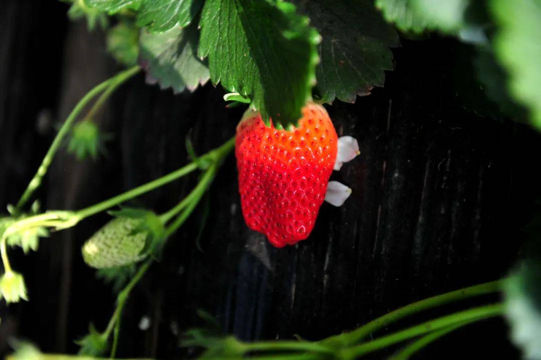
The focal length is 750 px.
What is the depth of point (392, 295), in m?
0.255
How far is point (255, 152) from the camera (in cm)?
26.0
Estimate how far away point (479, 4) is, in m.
0.195
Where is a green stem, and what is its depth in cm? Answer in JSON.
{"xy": [415, 309], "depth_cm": 23.3}
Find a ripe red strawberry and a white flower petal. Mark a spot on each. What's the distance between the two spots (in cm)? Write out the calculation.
Ripe red strawberry: at (284, 173), depth ≈ 25.3 cm
White flower petal: at (346, 150), depth ≈ 27.0 cm
Difference across the image ≈ 2.4 cm
Depth difference = 27.0 - 25.3 = 1.7 cm
Straight-line distance = sqrt(difference across the image^2 + depth difference^2) = sqrt(2.4^2 + 1.7^2) = 2.9 cm
